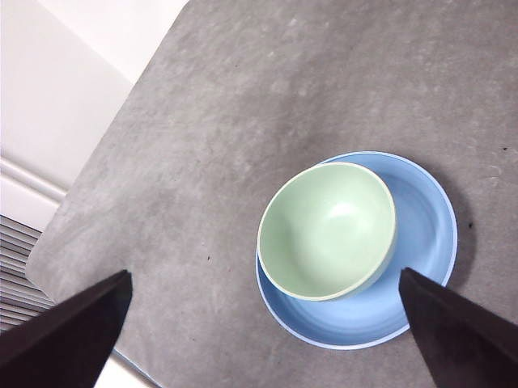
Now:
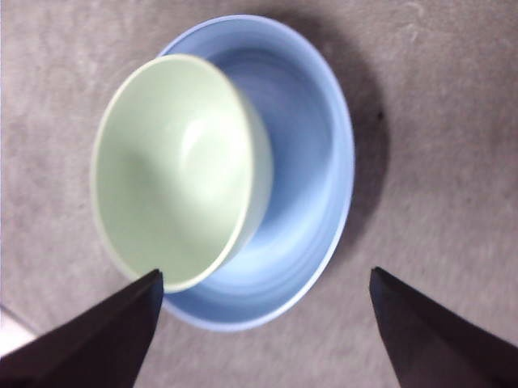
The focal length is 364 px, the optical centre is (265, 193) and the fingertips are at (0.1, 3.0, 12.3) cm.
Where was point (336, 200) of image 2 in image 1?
[439, 268]
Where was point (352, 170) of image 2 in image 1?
[455, 249]
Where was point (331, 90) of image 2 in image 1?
[440, 200]
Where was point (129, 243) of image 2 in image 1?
[276, 273]
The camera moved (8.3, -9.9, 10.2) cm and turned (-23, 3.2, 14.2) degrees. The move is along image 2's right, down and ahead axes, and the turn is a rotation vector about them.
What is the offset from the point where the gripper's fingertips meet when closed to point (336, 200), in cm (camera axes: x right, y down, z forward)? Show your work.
Match in image 1: (439, 268)
Lens distortion: small
Corrected for the turn = (439, 268) rotated by (23, -3.2, -14.2) degrees = (413, 78)
Parallax in y = 78 - 200 = -122 px
Pixels from centre = 78 - 193 = -115 px
Depth = (focal length · move down - pixels from centre · move ahead) / parallax = (364 · (-9.9) - (-115) · 10.2) / (-122) = (-3603.6 - (-1173)) / (-122) = -2430.6 / (-122) = 19.9 cm
Right of the camera = (x - centre x) · depth / focal length = (336 - 265) · 19.9 / 364 = 3.9 cm
Down from the camera = (y - centre y) · depth / focal length = (200 - 193) · 19.9 / 364 = 0.4 cm
From the fingertips = (right, down, depth) - fingertips = (3.9, 0.4, 19.9) - (0.1, 3.0, 12.3) = (3.8, -2.6, 7.6) cm
If I closed now, would that point be between the fingertips? no
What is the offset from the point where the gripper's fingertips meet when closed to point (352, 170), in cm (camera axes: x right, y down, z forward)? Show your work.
Match in image 1: (455, 249)
Lens distortion: small
Corrected for the turn = (455, 249) rotated by (23, -3.2, -14.2) degrees = (427, 55)
Parallax in y = 55 - 170 = -115 px
Pixels from centre = 55 - 193 = -138 px
Depth = (focal length · move down - pixels from centre · move ahead) / parallax = (364 · (-9.9) - (-138) · 10.2) / (-115) = (-3603.6 - (-1407.6)) / (-115) = -2196 / (-115) = 19.1 cm
Right of the camera = (x - centre x) · depth / focal length = (352 - 265) · 19.1 / 364 = 4.6 cm
Down from the camera = (y - centre y) · depth / focal length = (170 - 193) · 19.1 / 364 = -1.2 cm
From the fingertips = (right, down, depth) - fingertips = (4.6, -1.2, 19.1) - (0.1, 3.0, 12.3) = (4.5, -4.2, 6.8) cm
If I closed now, would that point be between the fingertips? no
